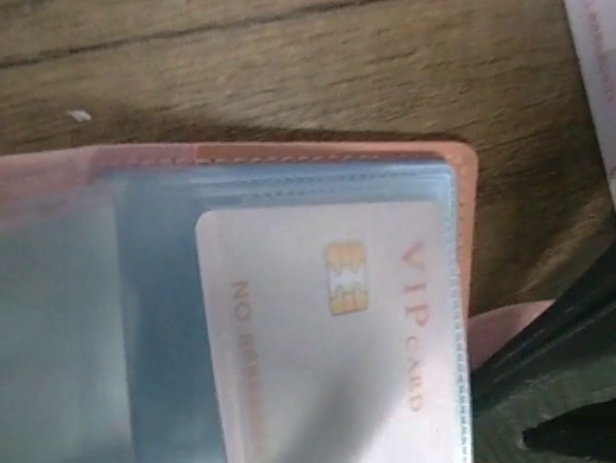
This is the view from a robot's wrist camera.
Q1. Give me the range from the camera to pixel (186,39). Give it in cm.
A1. 11.3

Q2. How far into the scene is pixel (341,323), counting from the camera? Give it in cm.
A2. 11.5

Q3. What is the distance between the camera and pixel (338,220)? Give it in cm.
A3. 11.5

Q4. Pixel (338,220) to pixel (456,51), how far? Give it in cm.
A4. 4.4

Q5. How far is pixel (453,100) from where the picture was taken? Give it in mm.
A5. 133

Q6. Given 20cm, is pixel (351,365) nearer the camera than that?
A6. yep

